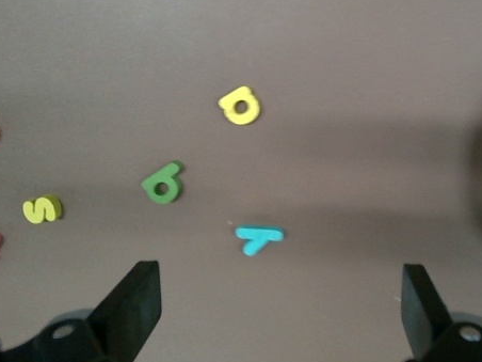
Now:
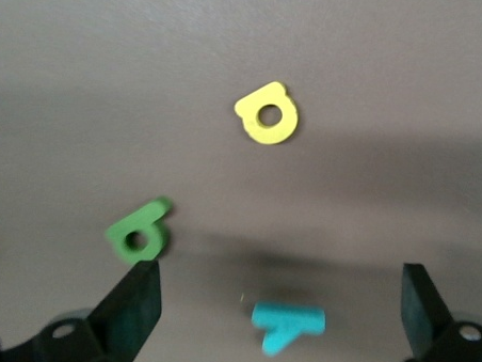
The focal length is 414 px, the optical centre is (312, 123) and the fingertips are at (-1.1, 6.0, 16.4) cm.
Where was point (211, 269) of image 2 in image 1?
[210, 205]
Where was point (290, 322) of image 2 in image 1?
[261, 235]
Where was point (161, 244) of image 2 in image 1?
[177, 190]
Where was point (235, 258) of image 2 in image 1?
[225, 198]
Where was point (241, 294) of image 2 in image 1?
[229, 219]
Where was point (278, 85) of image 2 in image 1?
[246, 88]
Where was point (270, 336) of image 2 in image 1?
[248, 244]
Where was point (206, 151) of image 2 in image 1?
[201, 130]
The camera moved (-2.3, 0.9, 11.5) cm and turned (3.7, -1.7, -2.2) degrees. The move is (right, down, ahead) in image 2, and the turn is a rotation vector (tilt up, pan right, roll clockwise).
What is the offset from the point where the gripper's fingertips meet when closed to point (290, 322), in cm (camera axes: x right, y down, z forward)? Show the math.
In image 1: (261, 235)
Lens distortion: small
Corrected for the turn = (261, 235) rotated by (-3.7, 1.7, 2.2) degrees = (268, 262)
Shift in y = 262 - 322 = -60 px
Pixels from centre = 262 - 123 = 139 px
Depth = (focal length * move down - pixels from centre * move ahead) / shift = (414 * 0.9 - 139 * 11.5) / (-60) = (372.6 - 1598.5) / (-60) = -1225.9 / (-60) = 20.4 cm
Right of the camera = (x - centre x) * depth / focal length = (290 - 312) * 20.4 / 414 = -1.1 cm
Down from the camera = (y - centre y) * depth / focal length = (322 - 123) * 20.4 / 414 = 9.8 cm
Offset = (right, down, depth) - fingertips = (-1.1, 9.8, 20.4) - (-1.1, 6.0, 16.4) = (0.0, 3.8, 4.0) cm
Would the fingertips close on that exact spot? no
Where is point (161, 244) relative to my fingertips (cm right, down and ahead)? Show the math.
In image 1: (177, 190)
Lens distortion: small
Corrected for the turn = (177, 190) rotated by (-3.7, 1.7, 2.2) degrees = (186, 212)
Shift in y = 212 - 244 = -32 px
Pixels from centre = 212 - 123 = 89 px
Depth = (focal length * move down - pixels from centre * move ahead) / shift = (414 * 0.9 - 89 * 11.5) / (-32) = (372.6 - 1023.5) / (-32) = -650.9 / (-32) = 20.3 cm
Right of the camera = (x - centre x) * depth / focal length = (161 - 312) * 20.3 / 414 = -7.4 cm
Down from the camera = (y - centre y) * depth / focal length = (244 - 123) * 20.3 / 414 = 5.9 cm
Offset = (right, down, depth) - fingertips = (-7.4, 5.9, 20.3) - (-1.1, 6.0, 16.4) = (-6.3, -0.1, 3.9) cm
Would the fingertips close on that exact spot? no
